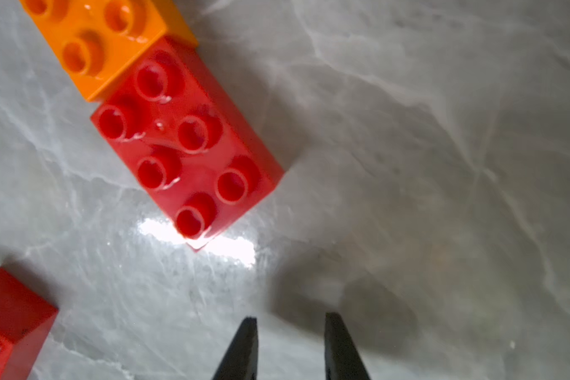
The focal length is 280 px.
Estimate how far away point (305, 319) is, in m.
0.106
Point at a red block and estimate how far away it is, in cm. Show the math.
Location: (170, 122)
Opposite edges: (131, 71), (242, 213)
Apparent size = sqrt((242 - 131)^2 + (213 - 71)^2) = 180 px
Physical size ≈ 4.7 cm
Depth = focal length * physical size / apparent size = 280 * 4.7 / 180 = 7.3 cm
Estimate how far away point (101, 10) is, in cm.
7.5
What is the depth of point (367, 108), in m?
0.088
